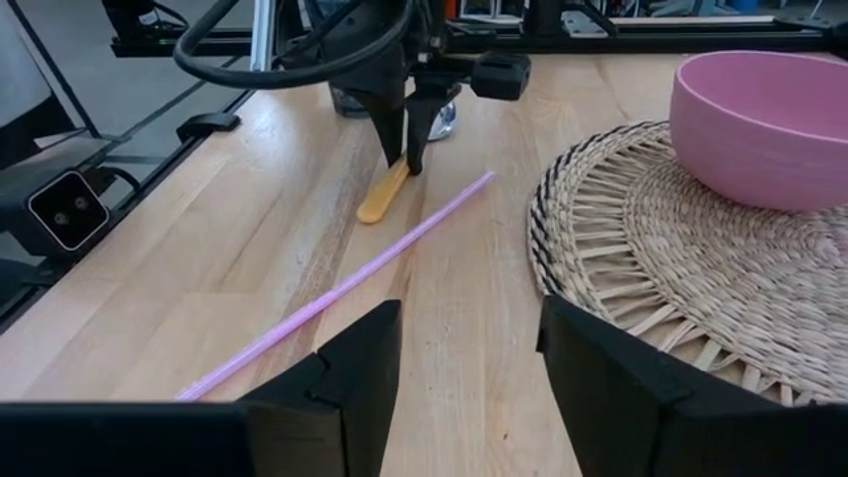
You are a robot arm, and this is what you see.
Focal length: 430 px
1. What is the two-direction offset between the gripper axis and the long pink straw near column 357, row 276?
Left: 55 mm / down: 61 mm.
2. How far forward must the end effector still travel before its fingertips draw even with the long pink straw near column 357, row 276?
152 mm.
